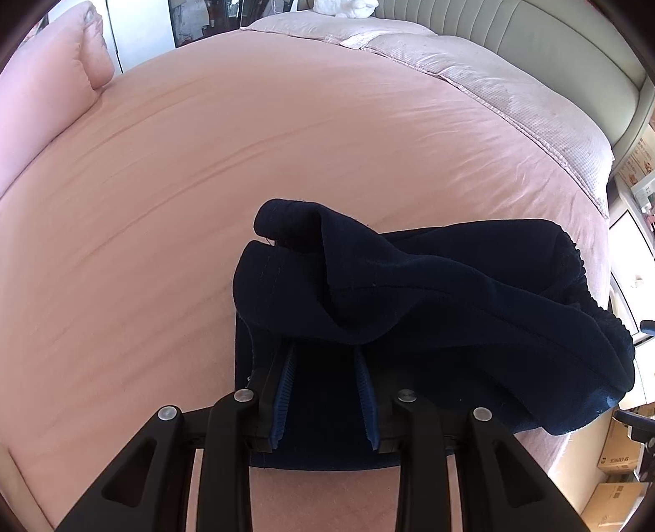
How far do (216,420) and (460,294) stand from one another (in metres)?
0.108

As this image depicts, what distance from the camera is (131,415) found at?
90mm

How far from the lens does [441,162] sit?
20.9cm

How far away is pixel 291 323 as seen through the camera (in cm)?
10.1

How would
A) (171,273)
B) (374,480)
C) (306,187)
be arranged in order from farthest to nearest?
(306,187)
(171,273)
(374,480)

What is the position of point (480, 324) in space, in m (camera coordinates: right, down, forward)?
(0.075, 0.028, 0.107)

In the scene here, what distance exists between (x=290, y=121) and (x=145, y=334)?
225mm

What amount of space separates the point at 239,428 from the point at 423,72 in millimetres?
603

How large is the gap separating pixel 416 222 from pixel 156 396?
0.630 ft

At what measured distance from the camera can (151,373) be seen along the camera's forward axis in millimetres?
105

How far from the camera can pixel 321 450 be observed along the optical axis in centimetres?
9.0

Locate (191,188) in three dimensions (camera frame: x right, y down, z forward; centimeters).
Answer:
(-10.6, -6.2, 17.5)

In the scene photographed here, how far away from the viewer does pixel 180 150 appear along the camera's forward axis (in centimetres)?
20.2

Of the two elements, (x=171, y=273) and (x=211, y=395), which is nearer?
(x=211, y=395)

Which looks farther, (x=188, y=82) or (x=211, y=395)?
(x=188, y=82)

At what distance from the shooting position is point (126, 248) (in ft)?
0.475

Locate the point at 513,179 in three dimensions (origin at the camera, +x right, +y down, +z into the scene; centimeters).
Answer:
(20.2, -9.7, 21.4)

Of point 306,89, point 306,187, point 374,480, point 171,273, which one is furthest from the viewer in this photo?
point 306,89

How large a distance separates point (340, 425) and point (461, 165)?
0.238 metres

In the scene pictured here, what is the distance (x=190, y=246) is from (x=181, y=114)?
0.228 meters

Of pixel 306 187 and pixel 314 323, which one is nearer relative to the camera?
pixel 314 323

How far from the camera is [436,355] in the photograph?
0.112 metres

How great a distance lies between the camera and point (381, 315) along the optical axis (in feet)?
0.333
